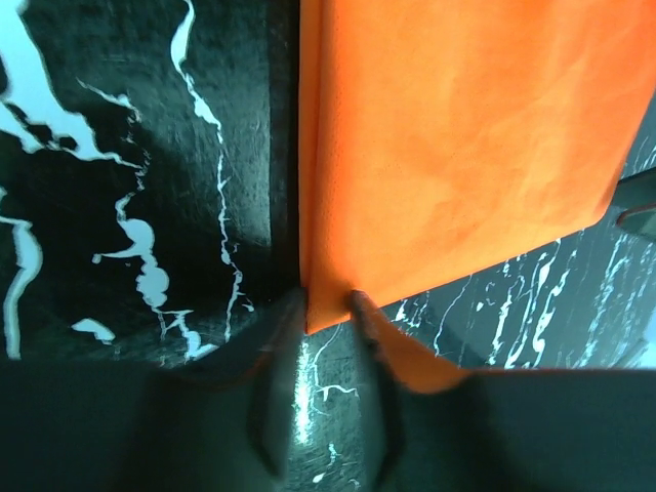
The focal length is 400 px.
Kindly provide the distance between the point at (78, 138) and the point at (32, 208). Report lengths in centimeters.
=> 2 cm
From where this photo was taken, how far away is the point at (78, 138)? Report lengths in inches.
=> 4 in
